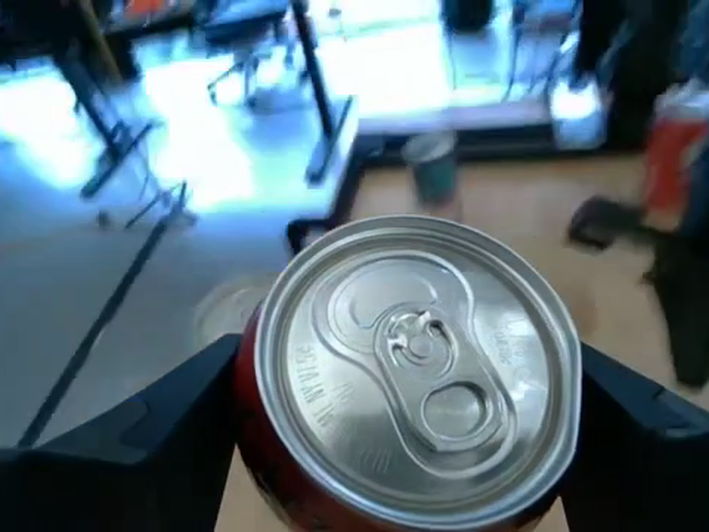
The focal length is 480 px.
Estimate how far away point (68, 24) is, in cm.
202.2
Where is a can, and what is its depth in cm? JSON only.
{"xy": [408, 370], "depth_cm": 7.9}
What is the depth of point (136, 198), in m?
2.52
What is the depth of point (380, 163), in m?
0.72
